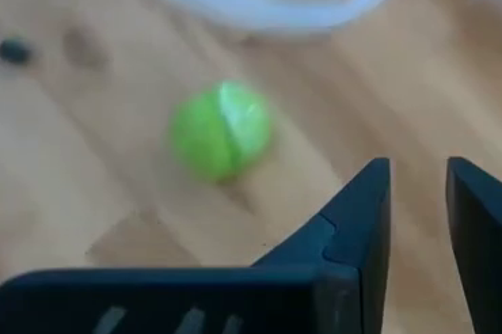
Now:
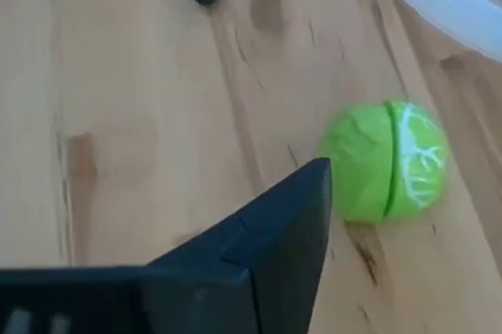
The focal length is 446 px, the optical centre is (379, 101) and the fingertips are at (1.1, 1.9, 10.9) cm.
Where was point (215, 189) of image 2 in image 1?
[101, 203]
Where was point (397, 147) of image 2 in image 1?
[225, 117]
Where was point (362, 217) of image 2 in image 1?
[222, 174]
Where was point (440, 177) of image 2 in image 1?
[264, 124]
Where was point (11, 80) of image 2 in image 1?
out of view
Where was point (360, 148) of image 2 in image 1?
[199, 130]
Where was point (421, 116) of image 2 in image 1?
[235, 88]
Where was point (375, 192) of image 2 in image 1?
[222, 153]
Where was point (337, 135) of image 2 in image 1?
[179, 126]
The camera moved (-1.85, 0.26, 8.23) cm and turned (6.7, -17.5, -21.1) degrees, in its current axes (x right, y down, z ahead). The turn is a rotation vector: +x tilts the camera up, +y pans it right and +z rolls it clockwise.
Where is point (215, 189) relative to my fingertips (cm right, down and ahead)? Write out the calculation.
Match in image 1: (101, 203)
Lens distortion: small
Without the rotation = (101, 203) rotated by (-6.7, 17.5, 21.1) degrees = (235, 168)
Disparity in y = 168 - 189 = -21 px
Pixels from centre = 168 - 101 = 67 px
Depth = (focal length × move down - pixels from centre × move ahead) / disparity = (446 × 0.26 - 67 × 8.23) / (-21) = (115.96 - 551.41) / (-21) = -435.45 / (-21) = 20.7 cm
Right of the camera = (x - centre x) × depth / focal length = (215 - 379) × 20.7 / 446 = -7.6 cm
Down from the camera = (y - centre y) × depth / focal length = (189 - 101) × 20.7 / 446 = 4.1 cm
Offset = (right, down, depth) - fingertips = (-7.6, 4.1, 20.7) - (1.1, 1.9, 10.9) = (-8.7, 2.2, 9.8) cm
Between the fingers? no
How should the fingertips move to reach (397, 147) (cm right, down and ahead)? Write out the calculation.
Match in image 1: (225, 117)
Lens distortion: small
Without the rotation = (225, 117) rotated by (-6.7, 17.5, 21.1) degrees = (359, 137)
Disparity in x = 359 - 397 = -38 px
Pixels from centre = 359 - 379 = -20 px
Depth = (focal length × move right - pixels from centre × move ahead) / disparity = (446 × (-1.85) - (-20) × 8.23) / (-38) = (-825.1 - (-164.6)) / (-38) = -660.5 / (-38) = 17.4 cm
Right of the camera = (x - centre x) × depth / focal length = (397 - 379) × 17.4 / 446 = 0.7 cm
Down from the camera = (y - centre y) × depth / focal length = (147 - 101) × 17.4 / 446 = 1.8 cm
Offset = (right, down, depth) - fingertips = (0.7, 1.8, 17.4) - (1.1, 1.9, 10.9) = (-0.4, -0.1, 6.5) cm
Between the fingers? no
